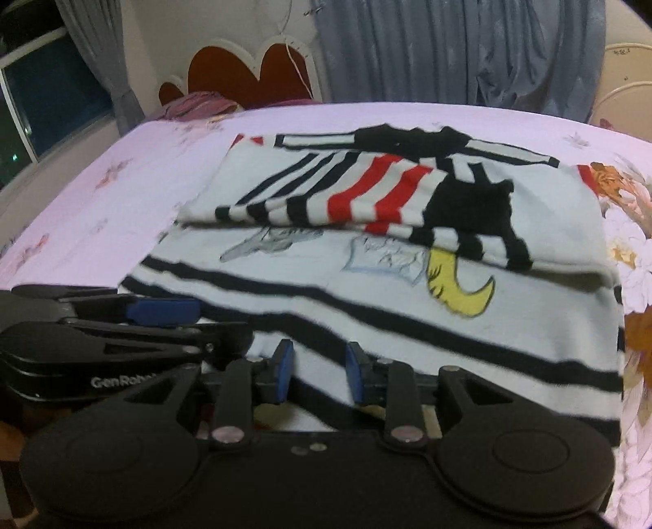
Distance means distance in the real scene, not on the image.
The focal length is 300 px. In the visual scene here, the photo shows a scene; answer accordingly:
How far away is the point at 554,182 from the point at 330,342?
274 mm

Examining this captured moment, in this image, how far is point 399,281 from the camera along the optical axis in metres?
0.20

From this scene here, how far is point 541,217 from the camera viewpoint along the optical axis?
19.8 centimetres

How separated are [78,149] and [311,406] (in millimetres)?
2378

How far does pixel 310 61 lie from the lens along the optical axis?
1.38 meters

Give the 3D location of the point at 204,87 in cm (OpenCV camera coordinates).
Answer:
(-79.2, -131.6, 170.6)

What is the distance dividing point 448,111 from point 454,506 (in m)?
0.54

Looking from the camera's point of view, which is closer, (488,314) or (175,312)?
(488,314)

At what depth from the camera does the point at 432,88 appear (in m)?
1.20

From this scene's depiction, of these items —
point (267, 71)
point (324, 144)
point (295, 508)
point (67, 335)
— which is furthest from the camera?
point (267, 71)

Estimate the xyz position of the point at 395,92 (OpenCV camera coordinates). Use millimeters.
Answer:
(393, -936, 1310)

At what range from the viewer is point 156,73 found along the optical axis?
1770 millimetres

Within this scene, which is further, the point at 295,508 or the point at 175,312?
the point at 175,312

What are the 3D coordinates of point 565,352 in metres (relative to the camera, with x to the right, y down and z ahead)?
(0.148, 0.046, 0.132)

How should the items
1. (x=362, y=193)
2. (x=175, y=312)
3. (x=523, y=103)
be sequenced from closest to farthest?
(x=175, y=312), (x=362, y=193), (x=523, y=103)

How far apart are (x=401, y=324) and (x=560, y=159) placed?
13.17 inches

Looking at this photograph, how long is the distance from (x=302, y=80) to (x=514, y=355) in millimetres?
1781

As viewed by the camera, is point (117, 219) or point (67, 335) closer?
point (67, 335)

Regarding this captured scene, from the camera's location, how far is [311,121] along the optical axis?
0.48 metres

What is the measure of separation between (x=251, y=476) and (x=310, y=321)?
144mm

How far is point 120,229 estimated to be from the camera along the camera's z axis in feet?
1.22

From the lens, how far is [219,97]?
1.50 m

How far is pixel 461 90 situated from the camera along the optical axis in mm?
1142
